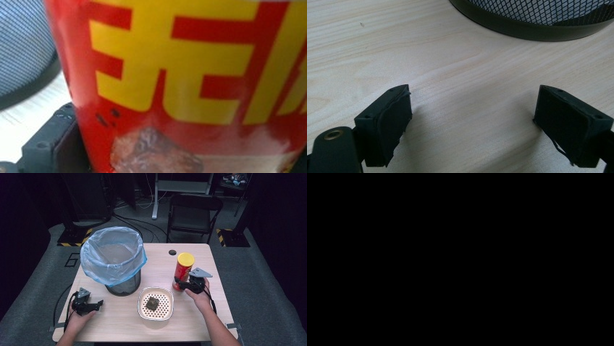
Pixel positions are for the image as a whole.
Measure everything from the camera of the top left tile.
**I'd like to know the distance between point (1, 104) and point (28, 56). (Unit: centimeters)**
5.3cm.

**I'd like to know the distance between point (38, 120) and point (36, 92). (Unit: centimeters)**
4.5cm.

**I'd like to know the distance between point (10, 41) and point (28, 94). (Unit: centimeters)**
5.8cm.

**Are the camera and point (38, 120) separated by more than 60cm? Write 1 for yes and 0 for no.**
0

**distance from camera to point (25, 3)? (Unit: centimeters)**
24.8cm.

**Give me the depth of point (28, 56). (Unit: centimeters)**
26.7cm.

